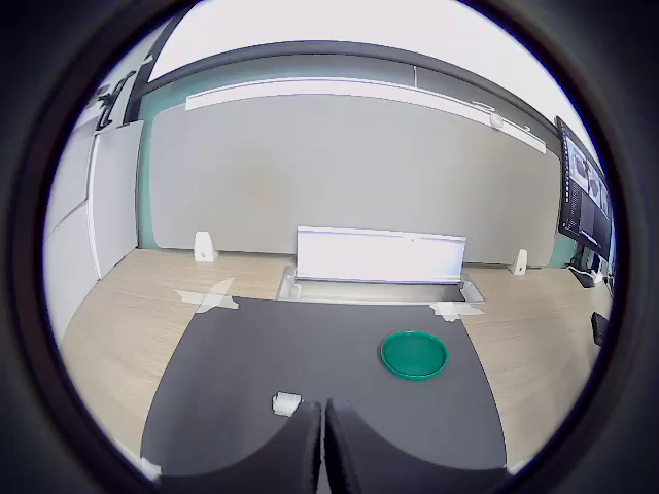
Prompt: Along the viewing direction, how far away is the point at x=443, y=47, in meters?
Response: 0.334 meters

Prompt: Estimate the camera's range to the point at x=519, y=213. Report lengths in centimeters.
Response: 48.2 centimeters

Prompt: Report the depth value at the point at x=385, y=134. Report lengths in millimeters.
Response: 431 millimeters

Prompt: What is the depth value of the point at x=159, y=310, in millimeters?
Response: 362 millimeters

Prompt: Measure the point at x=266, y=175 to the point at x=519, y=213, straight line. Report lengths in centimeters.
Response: 51.4 centimeters

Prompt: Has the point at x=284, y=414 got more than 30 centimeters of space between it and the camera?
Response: no

